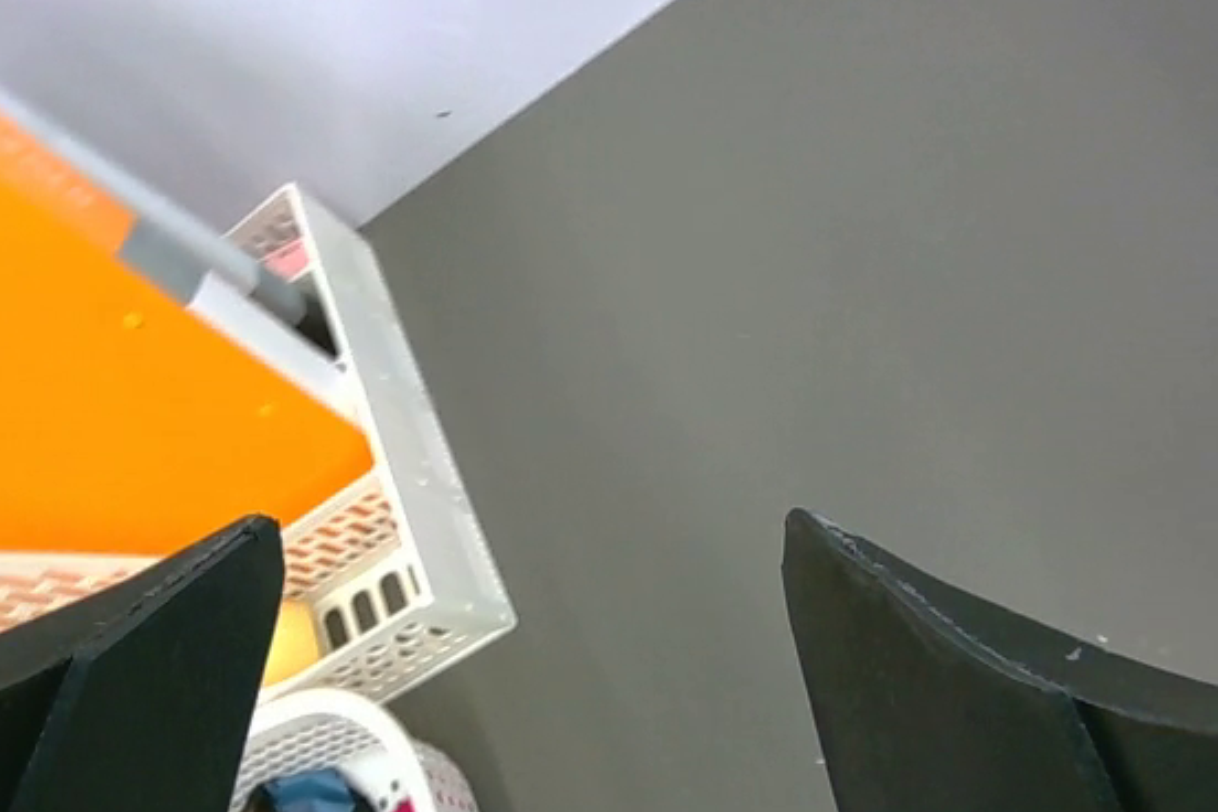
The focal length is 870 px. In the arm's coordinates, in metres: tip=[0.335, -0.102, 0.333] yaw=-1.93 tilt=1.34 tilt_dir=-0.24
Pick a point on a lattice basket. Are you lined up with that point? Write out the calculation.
Lattice basket: at (415, 605)
Going straight down, the gripper lands at: (847, 714)
Error right in the image ≈ -0.181 m
Error up in the image ≈ 0.050 m
Image right, in the arm's axes = (cos(yaw), sin(yaw)) = (cos(-1.93), sin(-1.93)) = (-0.352, -0.936)
Image up, in the arm's axes = (-sin(yaw), cos(yaw)) = (0.936, -0.352)
Move = error right × image right + error up × image up = -0.181 × (-0.352, -0.936) + 0.050 × (0.936, -0.352) = (0.111, 0.152) m
New position = tip + move = (0.335, -0.102) + (0.111, 0.152) = (0.446, 0.050) m
Distance to move = √(0.111² + 0.152²) = 0.188 m
Lined up (within 0.02 m)? 0.188 ≥ 0.02, so no
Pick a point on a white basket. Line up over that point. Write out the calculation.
White basket: at (318, 727)
Going straight down, the gripper lands at: (847, 714)
Error right in the image ≈ -0.257 m
Error up in the image ≈ 0.000 m
Image right, in the arm's axes = (cos(yaw), sin(yaw)) = (cos(-1.93), sin(-1.93)) = (-0.352, -0.936)
Image up, in the arm's axes = (-sin(yaw), cos(yaw)) = (0.936, -0.352)
Move = error right × image right + error up × image up = -0.257 × (-0.352, -0.936) + 0.000 × (0.936, -0.352) = (0.090, 0.241) m
New position = tip + move = (0.335, -0.102) + (0.090, 0.241) = (0.425, 0.139) m
Distance to move = √(0.090² + 0.241²) = 0.257 m
Lined up to begin with (within 0.02 m)? 0.257 ≥ 0.02, so no
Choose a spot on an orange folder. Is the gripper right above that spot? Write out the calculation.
Orange folder: at (14, 396)
Going straight down, the gripper lands at: (847, 714)
Error right in the image ≈ -0.330 m
Error up in the image ≈ 0.140 m
Image right, in the arm's axes = (cos(yaw), sin(yaw)) = (cos(-1.93), sin(-1.93)) = (-0.352, -0.936)
Image up, in the arm's axes = (-sin(yaw), cos(yaw)) = (0.936, -0.352)
Move = error right × image right + error up × image up = -0.330 × (-0.352, -0.936) + 0.140 × (0.936, -0.352) = (0.247, 0.260) m
New position = tip + move = (0.335, -0.102) + (0.247, 0.260) = (0.582, 0.158) m
Distance to move = √(0.247² + 0.260²) = 0.359 m
Lined up (within 0.02 m)? 0.359 ≥ 0.02, so no
